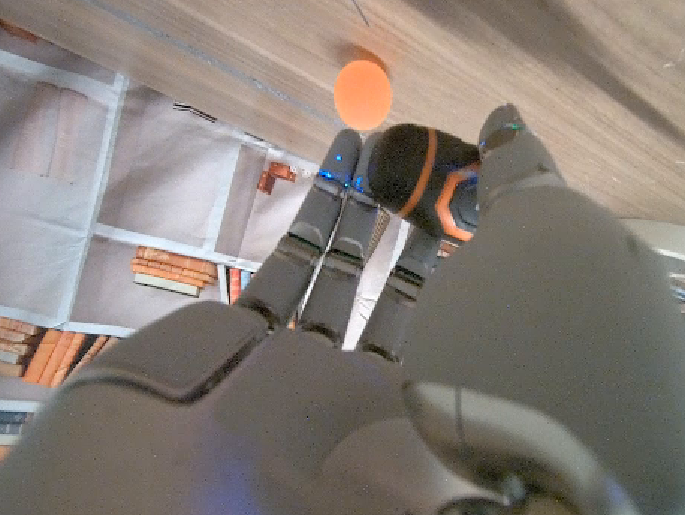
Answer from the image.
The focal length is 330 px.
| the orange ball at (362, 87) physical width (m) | 0.040 |
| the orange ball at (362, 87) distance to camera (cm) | 22.5 |
